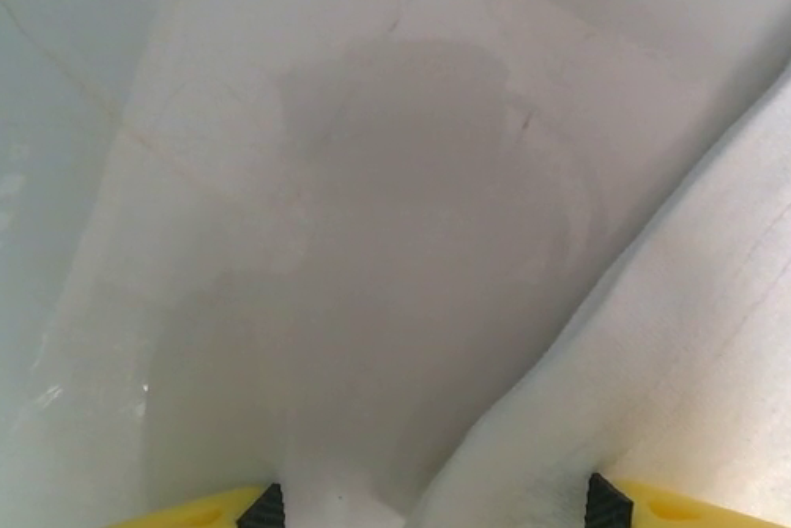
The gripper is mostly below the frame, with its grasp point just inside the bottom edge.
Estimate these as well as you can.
Please find the distance between the white fabric seen at column 741, row 369 and the gripper's fingertips. [cm]
Right now, the white fabric seen at column 741, row 369 is 5.0 cm from the gripper tips.
